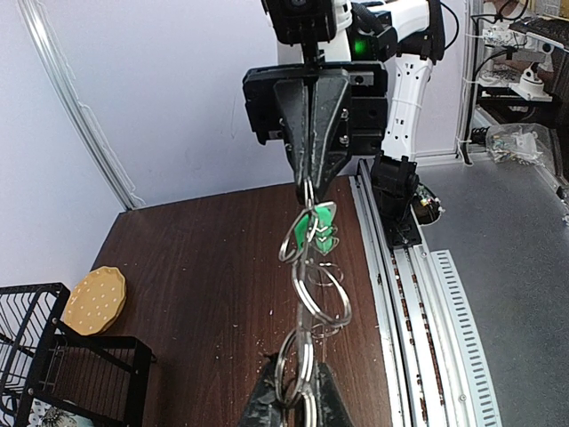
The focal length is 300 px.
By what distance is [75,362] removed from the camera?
18.71 inches

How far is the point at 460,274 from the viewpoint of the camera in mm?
483

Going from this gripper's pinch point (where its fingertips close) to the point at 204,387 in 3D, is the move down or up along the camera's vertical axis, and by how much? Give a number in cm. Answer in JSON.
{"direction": "down", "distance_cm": 21.8}

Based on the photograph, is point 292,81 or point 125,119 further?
point 125,119

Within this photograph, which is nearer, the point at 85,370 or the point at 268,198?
the point at 85,370

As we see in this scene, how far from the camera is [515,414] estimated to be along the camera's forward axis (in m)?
0.29

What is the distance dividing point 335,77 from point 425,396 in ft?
1.39

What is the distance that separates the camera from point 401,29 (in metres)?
0.32

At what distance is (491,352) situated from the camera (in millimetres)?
369

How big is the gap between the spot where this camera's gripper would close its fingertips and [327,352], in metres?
0.38

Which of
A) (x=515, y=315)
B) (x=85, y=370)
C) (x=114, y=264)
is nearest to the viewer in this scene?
(x=515, y=315)

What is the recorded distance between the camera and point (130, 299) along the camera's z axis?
22.98 inches

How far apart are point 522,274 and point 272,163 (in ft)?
2.13

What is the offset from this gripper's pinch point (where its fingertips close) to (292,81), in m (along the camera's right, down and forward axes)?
(-0.001, -0.140, 0.080)

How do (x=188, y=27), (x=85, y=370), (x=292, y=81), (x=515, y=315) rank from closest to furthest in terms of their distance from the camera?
(x=292, y=81) → (x=515, y=315) → (x=85, y=370) → (x=188, y=27)

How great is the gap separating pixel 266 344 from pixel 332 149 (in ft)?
1.24

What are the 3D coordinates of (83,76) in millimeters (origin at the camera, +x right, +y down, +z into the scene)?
(-552, -384, 588)

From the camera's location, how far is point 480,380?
1.131 ft

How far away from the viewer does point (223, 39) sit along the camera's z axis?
0.57 m

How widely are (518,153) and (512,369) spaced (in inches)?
23.45

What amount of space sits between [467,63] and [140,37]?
766mm

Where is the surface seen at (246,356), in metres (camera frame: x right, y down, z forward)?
(-0.077, 0.221, 0.458)

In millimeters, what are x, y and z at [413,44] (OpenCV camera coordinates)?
(205, -303, 419)

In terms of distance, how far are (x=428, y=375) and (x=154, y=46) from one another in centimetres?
84.7

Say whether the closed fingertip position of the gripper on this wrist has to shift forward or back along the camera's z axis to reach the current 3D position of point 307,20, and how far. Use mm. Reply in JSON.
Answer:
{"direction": "forward", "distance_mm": 42}

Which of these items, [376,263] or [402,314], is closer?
[402,314]

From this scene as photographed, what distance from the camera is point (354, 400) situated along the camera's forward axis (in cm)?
37.6
